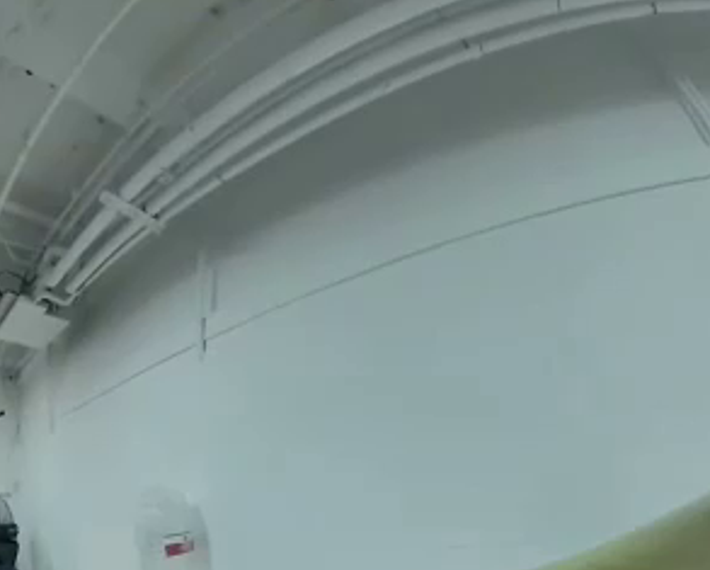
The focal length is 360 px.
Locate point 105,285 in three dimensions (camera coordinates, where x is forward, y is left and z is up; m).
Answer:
(3.053, 2.184, 0.116)

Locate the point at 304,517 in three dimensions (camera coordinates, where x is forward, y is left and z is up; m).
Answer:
(1.241, 0.229, -0.897)

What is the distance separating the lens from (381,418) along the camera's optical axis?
4.109 feet

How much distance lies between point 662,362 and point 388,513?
104.0 cm

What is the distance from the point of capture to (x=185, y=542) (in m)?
1.383

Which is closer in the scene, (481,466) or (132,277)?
(481,466)

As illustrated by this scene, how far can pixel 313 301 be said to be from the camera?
1.643m

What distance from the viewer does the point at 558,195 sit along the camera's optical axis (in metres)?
1.278

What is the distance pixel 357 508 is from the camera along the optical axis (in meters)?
1.150

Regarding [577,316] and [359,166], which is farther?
[359,166]

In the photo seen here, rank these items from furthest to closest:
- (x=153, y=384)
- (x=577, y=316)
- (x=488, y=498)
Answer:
1. (x=153, y=384)
2. (x=577, y=316)
3. (x=488, y=498)

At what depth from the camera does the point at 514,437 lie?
991 millimetres

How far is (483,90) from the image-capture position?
5.563ft

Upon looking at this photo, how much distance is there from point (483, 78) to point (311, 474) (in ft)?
6.477

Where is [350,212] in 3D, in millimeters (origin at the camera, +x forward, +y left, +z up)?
(1758, 24, 335)

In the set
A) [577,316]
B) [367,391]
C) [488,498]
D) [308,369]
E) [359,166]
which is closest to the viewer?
[488,498]

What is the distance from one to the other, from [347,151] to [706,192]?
1.582 m

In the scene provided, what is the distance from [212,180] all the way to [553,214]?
4.943ft

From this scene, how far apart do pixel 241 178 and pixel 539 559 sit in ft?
8.261

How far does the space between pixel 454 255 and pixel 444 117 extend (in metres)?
0.768

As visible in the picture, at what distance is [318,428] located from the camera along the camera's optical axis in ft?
4.498

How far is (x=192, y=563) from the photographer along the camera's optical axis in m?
1.351
